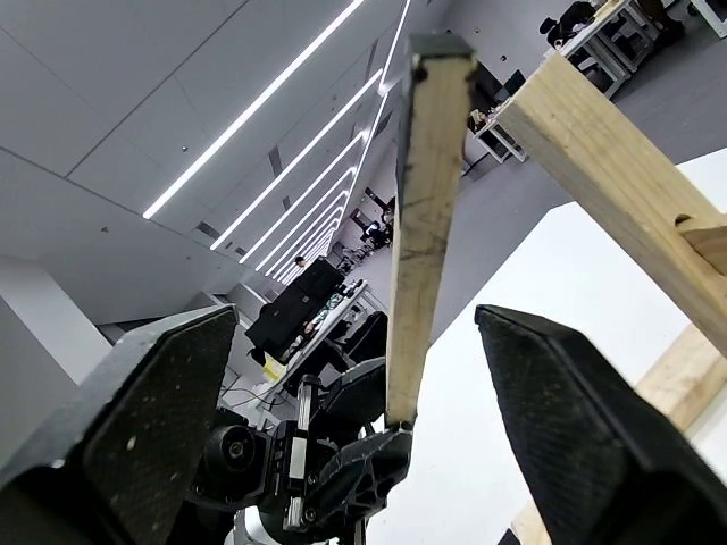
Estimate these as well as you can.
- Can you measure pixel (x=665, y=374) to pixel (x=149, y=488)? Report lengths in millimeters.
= 318
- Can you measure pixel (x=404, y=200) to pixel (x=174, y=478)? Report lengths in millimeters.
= 72
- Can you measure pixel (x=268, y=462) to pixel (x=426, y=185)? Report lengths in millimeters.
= 188
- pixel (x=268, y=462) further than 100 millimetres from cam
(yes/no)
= Yes
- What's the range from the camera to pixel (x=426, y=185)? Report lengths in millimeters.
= 65
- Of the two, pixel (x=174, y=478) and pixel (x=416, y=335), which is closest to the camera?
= pixel (x=174, y=478)
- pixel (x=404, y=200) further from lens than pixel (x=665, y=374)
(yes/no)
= No
